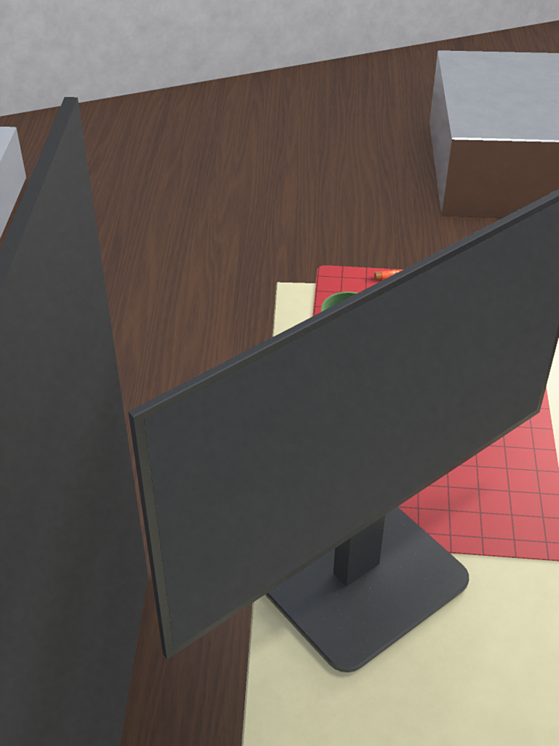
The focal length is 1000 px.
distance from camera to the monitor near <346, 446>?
Roughly 1.01 m.
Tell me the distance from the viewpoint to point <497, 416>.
Roughly 1.21 m.
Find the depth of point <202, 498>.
Roughly 0.90 m.
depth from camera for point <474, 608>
Roughly 1.22 m.
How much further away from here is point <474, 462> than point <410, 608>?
Roughly 0.19 m.
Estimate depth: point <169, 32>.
Roughly 3.89 m.
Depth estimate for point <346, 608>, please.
Roughly 1.20 m.
